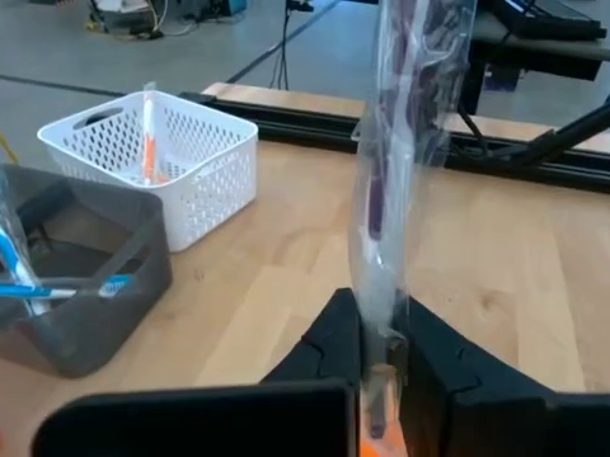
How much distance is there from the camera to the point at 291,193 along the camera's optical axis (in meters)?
0.49

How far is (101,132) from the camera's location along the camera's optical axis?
48.8 centimetres

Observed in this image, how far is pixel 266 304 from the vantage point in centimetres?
36.3

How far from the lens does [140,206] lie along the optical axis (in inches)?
14.30

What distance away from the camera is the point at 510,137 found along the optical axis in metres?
0.57

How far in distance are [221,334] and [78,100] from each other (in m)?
2.97

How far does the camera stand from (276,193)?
0.49 meters

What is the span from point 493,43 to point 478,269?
58.0cm

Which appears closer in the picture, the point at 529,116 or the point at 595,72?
the point at 595,72

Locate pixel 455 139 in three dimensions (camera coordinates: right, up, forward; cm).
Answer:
(20.5, 12.2, 54.6)

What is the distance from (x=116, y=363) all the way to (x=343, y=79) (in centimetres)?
293.0

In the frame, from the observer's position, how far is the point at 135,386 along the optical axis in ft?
1.01

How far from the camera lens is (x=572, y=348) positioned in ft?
1.03

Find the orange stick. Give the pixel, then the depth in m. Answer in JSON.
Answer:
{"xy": [150, 141], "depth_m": 0.463}

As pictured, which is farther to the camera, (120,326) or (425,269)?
(425,269)

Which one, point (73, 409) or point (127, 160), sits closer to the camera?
point (73, 409)

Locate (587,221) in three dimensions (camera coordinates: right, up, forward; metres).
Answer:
(0.316, 0.008, 0.435)

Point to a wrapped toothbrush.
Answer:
(394, 166)

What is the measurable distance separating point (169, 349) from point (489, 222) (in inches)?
13.51
